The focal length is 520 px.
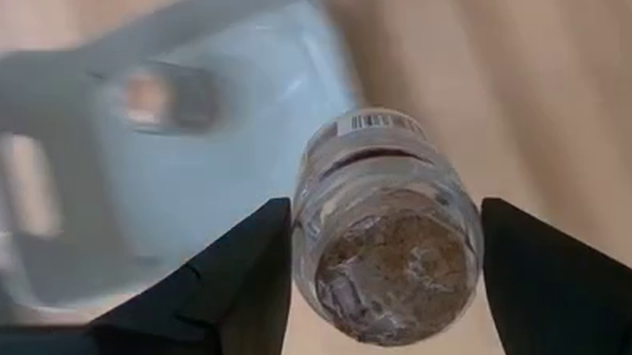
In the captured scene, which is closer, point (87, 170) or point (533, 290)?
point (533, 290)

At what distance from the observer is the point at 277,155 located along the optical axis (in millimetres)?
308

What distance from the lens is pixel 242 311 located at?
0.07 metres

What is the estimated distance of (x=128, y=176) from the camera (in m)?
0.34

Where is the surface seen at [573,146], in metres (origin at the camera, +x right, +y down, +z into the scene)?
(0.131, -0.016, 0.257)

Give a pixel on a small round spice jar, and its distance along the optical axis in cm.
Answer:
(384, 239), 8.8 cm

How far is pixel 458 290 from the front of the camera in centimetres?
9.1

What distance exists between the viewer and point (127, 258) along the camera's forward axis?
33.3 cm

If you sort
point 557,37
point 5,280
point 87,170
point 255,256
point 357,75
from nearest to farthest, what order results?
point 255,256
point 557,37
point 357,75
point 87,170
point 5,280

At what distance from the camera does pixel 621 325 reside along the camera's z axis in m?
0.06

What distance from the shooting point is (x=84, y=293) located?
27.8cm

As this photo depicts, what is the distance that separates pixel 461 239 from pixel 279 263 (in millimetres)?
31

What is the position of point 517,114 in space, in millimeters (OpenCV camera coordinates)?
(105, -33, 264)

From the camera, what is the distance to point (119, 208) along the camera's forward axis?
0.34m

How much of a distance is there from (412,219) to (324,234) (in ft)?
0.05

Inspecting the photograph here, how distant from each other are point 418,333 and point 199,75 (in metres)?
0.25
